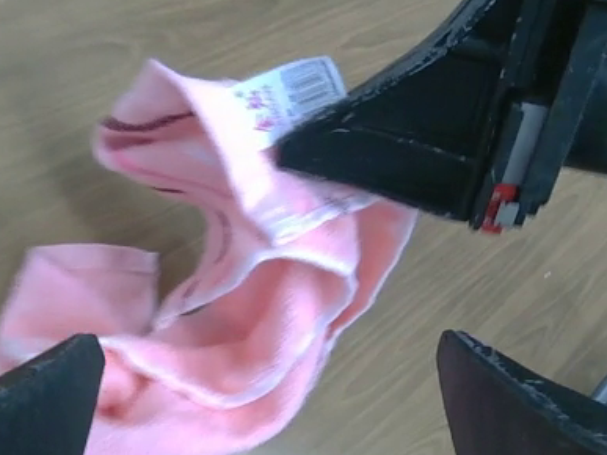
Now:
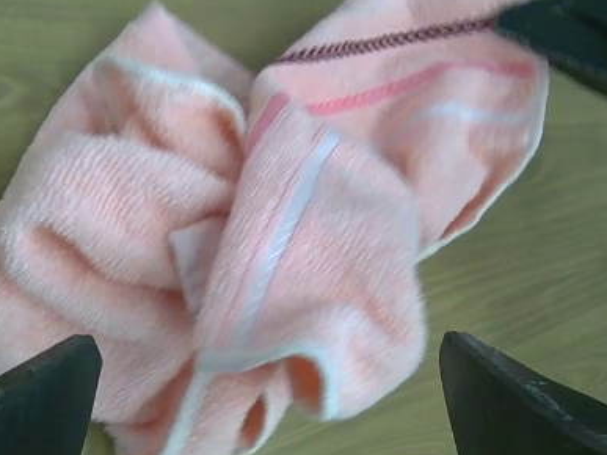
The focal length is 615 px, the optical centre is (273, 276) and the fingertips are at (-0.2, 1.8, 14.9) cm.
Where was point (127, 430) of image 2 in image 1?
out of view
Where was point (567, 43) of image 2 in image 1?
[366, 172]
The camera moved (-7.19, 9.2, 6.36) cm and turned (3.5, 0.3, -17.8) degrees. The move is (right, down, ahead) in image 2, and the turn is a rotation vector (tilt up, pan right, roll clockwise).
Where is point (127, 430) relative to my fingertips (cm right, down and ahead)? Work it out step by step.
Same point in image 1: out of view, so can't triangulate
Depth by eye ≈ 25.2 cm
Right of the camera = (x − centre x) × depth / focal length = (127 − 273) × 25.2 / 615 = -6.0 cm
Down from the camera = (y − centre y) × depth / focal length = (430 − 276) × 25.2 / 615 = 6.3 cm
From the fingertips = (right, down, depth) − fingertips = (-6.0, 6.3, 25.2) − (-0.2, 1.8, 14.9) = (-5.8, 4.5, 10.3) cm
Between the fingers? no
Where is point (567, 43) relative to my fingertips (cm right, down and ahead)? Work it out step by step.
Same point in image 1: (366, 172)
Lens distortion: small
Corrected for the turn = (366, 172) rotated by (-3.5, -0.3, 17.8) degrees = (383, 242)
Shift in y = 242 − 43 = 199 px
Pixels from centre = 242 − 276 = -34 px
Depth = (focal length × move down − pixels from centre × move ahead) / shift = (615 × 9.2 − (-34) × 6.36) / 199 = (5658 − (-216.24)) / 199 = 5874.24 / 199 = 29.5 cm
Right of the camera ≈ 14.2 cm
Down from the camera ≈ -11.3 cm
From the fingertips = (right, down, depth) − fingertips = (14.2, -11.3, 29.5) − (-0.2, 1.8, 14.9) = (14.4, -13.1, 14.6) cm
Between the fingers? no
